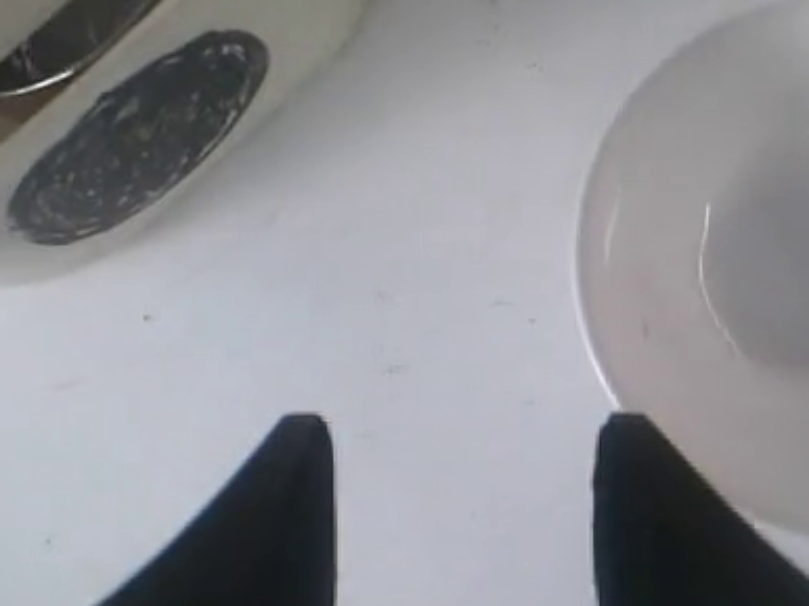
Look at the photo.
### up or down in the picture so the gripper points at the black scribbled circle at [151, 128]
up

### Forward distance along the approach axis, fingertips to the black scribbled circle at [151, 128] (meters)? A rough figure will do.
about 0.11 meters

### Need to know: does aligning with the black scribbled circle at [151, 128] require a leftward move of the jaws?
yes

